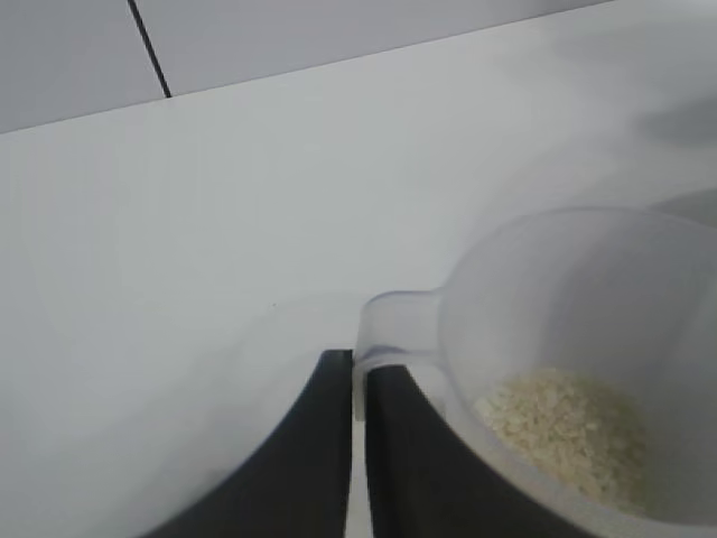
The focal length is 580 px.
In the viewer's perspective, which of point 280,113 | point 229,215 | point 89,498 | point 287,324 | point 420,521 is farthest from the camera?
point 280,113

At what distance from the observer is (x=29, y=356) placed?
8.82 inches

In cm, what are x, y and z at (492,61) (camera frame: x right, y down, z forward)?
(7.7, -11.7, 35.2)

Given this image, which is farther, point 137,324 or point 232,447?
point 137,324

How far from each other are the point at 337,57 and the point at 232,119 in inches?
3.46

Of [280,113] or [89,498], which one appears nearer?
[89,498]

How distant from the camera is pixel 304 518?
6.4cm

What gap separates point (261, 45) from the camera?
36.1 centimetres

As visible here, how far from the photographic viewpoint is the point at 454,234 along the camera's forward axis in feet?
0.80

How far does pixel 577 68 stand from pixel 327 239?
188 mm

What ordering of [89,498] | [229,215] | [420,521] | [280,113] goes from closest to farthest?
[420,521], [89,498], [229,215], [280,113]

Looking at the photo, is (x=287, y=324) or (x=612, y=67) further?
(x=612, y=67)

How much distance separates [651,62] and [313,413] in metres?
0.32

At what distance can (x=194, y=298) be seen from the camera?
236mm

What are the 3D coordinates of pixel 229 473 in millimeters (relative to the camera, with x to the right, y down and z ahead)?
(-42, 68, 181)

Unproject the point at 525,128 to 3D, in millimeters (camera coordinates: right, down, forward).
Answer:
(82, -64, 295)

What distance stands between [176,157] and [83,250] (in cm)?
7.5

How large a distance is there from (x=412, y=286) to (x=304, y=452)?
0.15 m

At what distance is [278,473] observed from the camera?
0.07 m

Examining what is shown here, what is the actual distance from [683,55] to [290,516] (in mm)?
354

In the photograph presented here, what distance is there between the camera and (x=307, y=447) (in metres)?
0.08

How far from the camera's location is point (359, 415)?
116mm

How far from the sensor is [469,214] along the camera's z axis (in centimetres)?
25.2
